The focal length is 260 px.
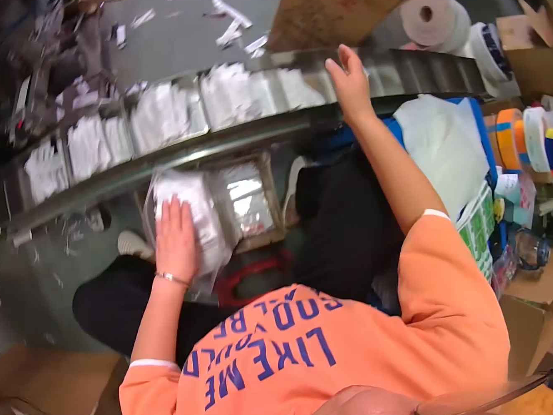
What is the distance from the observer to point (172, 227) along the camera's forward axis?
40.1 centimetres

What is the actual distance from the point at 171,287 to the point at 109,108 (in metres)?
0.373

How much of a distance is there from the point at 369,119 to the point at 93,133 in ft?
1.566

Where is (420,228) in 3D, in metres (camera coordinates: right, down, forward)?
(0.192, 0.026, 0.301)

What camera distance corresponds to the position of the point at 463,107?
0.508 m

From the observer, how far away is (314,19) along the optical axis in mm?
563

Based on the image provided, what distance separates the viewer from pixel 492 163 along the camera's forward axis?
1.826 ft

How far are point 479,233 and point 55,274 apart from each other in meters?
1.390

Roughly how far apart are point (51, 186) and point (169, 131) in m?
0.289

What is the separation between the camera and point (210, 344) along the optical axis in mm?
315

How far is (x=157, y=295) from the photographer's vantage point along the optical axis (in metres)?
0.336

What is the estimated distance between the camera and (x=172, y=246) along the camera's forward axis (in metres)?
0.382

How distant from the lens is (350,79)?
0.327 m

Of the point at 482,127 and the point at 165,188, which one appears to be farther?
the point at 482,127

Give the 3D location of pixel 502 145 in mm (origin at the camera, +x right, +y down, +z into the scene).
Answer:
(739, -212, 575)

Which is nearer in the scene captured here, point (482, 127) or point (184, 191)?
point (184, 191)

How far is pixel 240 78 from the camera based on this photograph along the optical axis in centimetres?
43.1

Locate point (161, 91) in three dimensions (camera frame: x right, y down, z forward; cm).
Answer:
(-21.1, -21.8, 40.8)

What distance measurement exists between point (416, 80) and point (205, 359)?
0.849 meters

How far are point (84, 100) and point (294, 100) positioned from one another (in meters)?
0.622
